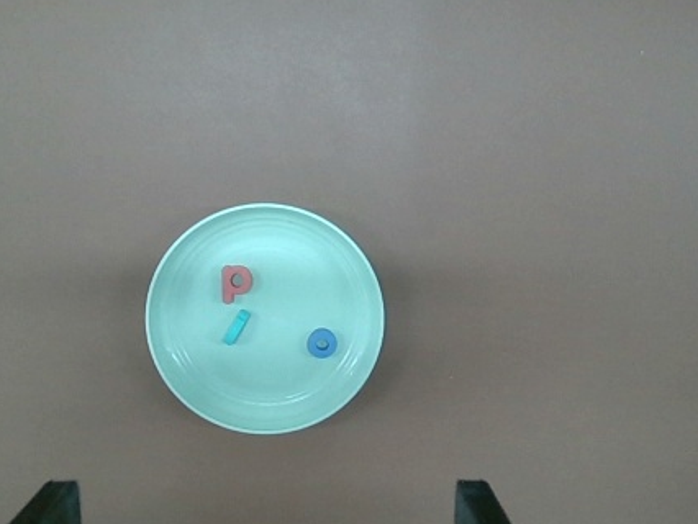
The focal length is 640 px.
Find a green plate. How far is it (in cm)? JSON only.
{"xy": [256, 385], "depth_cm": 55.7}
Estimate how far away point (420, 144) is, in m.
0.535
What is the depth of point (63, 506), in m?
0.139
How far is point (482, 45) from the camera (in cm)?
52.3
